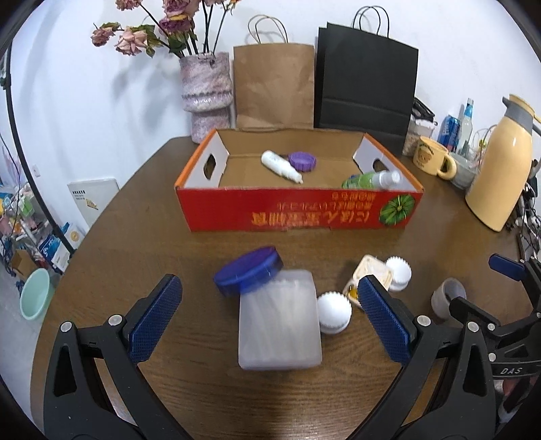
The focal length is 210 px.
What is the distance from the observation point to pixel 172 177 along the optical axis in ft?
1.241

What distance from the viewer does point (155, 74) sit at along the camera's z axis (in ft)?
1.479

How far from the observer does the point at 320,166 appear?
1.338ft

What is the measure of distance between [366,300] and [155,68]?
0.713 m

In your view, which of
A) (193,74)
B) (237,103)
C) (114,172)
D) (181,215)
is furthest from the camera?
(114,172)

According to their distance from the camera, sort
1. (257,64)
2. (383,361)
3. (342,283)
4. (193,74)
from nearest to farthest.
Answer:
(383,361) < (342,283) < (193,74) < (257,64)

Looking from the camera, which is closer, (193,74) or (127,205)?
(127,205)

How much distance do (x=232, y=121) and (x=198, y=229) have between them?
40.8 cm

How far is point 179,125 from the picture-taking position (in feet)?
1.853

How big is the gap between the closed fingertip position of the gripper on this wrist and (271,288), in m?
0.042

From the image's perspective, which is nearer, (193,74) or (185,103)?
(193,74)

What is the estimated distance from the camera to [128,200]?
322 millimetres

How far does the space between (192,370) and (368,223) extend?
273 millimetres

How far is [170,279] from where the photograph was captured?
0.306 ft

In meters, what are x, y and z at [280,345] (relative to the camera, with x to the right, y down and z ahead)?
(0.008, 0.096, 0.131)

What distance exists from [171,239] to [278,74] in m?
0.439

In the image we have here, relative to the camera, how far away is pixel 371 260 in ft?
0.631

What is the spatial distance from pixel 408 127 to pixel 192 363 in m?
0.666

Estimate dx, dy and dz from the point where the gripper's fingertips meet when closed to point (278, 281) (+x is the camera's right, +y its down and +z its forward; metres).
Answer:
(0.007, 0.021, 0.038)

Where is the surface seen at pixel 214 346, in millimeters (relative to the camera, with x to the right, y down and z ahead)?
(-50, 119, 157)

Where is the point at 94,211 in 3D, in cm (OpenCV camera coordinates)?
(-89.8, -1.6, 78.7)

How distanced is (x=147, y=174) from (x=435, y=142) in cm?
75.9

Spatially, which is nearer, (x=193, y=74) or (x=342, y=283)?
(x=342, y=283)

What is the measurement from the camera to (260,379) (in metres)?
0.135

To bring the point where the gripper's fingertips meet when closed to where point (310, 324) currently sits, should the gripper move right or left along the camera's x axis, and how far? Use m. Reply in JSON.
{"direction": "right", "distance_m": 0.032}

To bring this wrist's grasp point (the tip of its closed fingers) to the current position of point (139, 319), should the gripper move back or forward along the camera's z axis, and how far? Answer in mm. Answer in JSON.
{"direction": "back", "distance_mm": 69}

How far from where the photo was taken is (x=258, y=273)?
0.527ft
